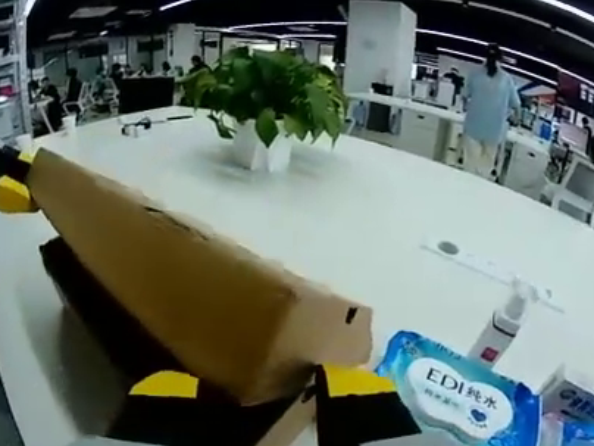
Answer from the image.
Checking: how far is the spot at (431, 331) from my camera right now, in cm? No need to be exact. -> 32cm.
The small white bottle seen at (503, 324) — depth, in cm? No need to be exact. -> About 21cm.
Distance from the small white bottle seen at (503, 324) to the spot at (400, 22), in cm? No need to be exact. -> Best guess: 569cm.
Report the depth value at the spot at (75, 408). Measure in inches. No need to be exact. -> Close to 7in.
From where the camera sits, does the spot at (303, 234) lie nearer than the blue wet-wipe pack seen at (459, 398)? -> no
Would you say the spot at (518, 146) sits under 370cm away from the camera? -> yes
